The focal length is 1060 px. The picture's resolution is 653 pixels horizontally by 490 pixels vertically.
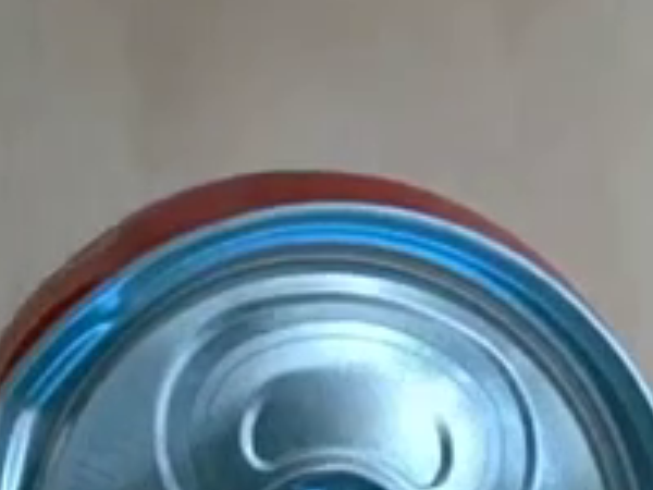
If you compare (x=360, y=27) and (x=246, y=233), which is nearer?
(x=246, y=233)

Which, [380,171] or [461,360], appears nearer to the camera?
[461,360]

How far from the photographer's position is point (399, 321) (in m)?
0.090

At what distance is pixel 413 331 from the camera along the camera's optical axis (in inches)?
3.54

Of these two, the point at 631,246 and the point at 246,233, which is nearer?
the point at 246,233

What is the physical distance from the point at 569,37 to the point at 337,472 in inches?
8.57

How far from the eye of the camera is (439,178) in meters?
0.270

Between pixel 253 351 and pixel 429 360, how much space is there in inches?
0.59

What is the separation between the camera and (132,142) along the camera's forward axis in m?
0.257

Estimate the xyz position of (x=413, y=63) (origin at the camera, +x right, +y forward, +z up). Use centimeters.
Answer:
(2.1, 27.4, 4.6)

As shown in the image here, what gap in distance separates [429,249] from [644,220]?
7.91 inches

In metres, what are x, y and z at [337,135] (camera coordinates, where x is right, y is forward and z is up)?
(0.002, 0.267, 0.027)

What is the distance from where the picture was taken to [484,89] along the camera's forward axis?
0.276 meters

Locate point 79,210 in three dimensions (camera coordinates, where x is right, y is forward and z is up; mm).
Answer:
(-60, 252, 8)

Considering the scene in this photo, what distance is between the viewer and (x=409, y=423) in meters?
0.089

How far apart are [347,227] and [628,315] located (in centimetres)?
19.8

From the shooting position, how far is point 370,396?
0.089 metres

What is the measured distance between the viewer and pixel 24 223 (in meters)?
0.249

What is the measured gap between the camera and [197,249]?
8.7cm

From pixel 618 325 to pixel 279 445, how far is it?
199 mm
